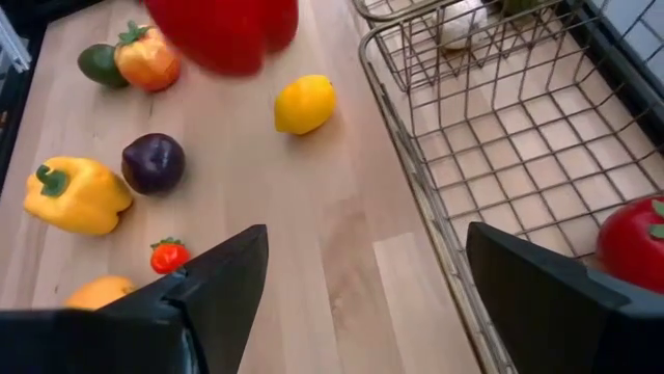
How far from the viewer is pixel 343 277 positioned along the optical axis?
0.972ft

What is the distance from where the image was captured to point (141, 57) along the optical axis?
0.41 metres

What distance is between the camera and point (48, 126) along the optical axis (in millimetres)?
486

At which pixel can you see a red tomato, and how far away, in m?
(635,244), 0.213 m

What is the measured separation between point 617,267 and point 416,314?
0.458 feet

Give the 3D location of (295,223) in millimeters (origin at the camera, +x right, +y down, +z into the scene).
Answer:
(-36, 36, 328)

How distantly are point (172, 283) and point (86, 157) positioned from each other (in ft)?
1.56

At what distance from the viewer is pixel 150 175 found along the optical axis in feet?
1.12

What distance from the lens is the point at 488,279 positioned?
0.09 m

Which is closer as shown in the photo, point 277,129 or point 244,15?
point 244,15

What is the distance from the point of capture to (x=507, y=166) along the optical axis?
29.7cm

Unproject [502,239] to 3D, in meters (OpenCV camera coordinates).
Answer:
(0.046, 0.014, 0.090)

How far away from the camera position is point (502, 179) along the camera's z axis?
11.64 inches

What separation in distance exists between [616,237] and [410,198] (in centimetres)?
14.8

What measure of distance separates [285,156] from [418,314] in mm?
202

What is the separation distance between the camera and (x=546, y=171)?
28.9 centimetres

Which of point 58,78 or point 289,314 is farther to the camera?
point 58,78

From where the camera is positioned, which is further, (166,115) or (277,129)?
(166,115)
